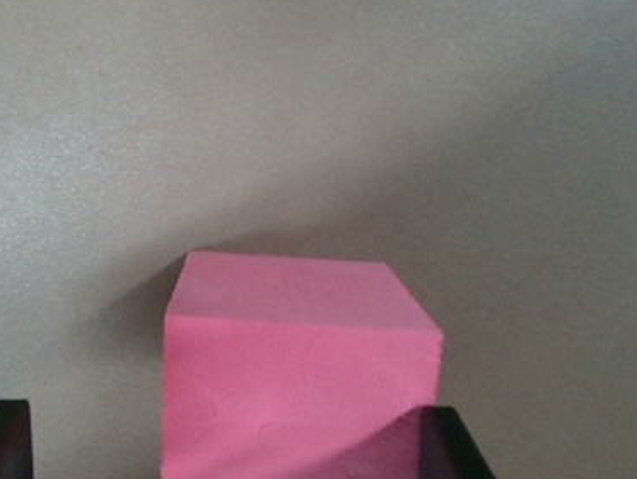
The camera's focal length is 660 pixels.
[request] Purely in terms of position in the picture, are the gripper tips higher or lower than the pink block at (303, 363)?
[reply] In the picture, the gripper tips appear lower than the pink block at (303, 363).
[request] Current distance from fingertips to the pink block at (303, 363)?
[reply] About 3.8 centimeters from the pink block at (303, 363).
